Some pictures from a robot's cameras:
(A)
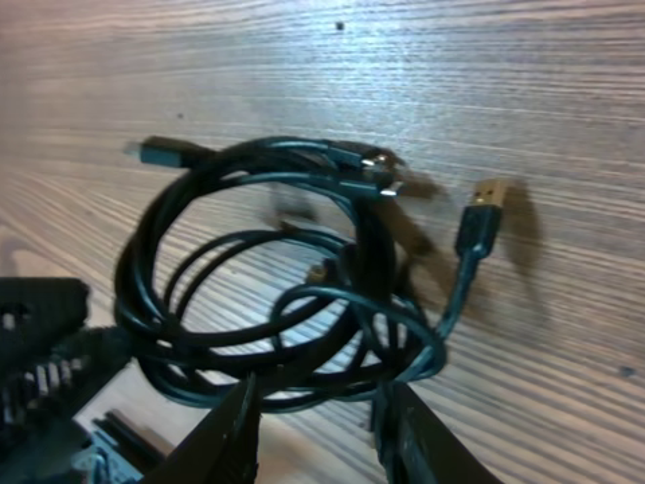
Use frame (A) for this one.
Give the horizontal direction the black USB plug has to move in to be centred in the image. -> Left
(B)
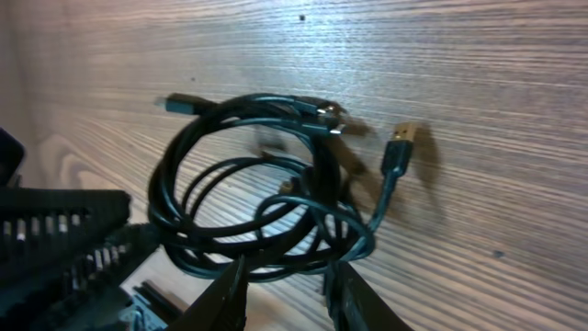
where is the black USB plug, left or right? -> Right
